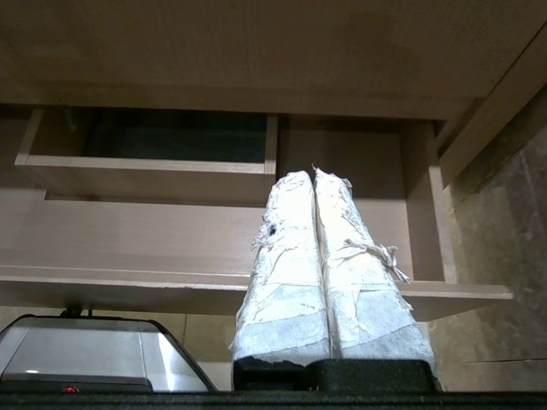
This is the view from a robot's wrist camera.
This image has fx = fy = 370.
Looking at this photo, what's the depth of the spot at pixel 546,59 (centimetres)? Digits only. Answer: 44.3
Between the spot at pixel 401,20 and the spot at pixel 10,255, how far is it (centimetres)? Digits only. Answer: 68.8
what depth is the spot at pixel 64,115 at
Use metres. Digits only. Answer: 0.668
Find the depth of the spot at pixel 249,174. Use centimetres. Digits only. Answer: 58.0
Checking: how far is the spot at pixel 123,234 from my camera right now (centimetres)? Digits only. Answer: 64.3
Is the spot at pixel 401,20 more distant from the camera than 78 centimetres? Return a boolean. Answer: False
